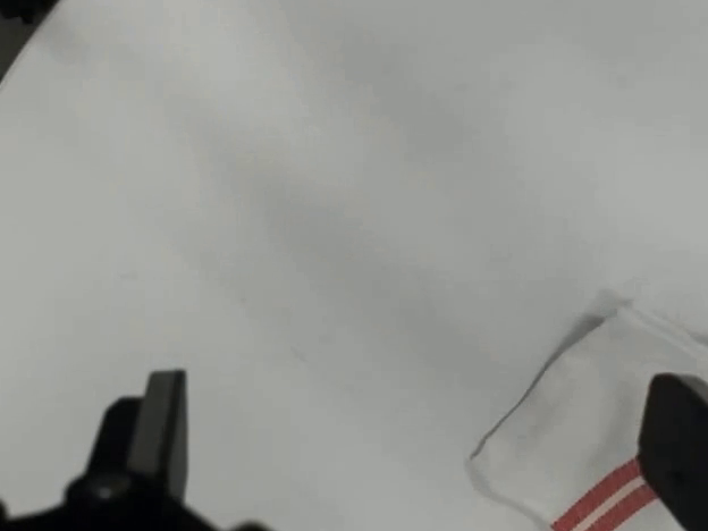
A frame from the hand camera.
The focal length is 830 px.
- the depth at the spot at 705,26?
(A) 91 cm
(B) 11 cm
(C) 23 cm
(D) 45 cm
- (D)
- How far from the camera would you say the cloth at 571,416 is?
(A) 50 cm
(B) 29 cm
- (A)
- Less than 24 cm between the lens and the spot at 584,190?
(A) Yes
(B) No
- (B)
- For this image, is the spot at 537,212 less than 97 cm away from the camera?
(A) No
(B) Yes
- (B)
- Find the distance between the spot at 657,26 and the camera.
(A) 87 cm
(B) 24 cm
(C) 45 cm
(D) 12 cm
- (C)
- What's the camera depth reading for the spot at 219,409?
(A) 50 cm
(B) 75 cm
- (A)
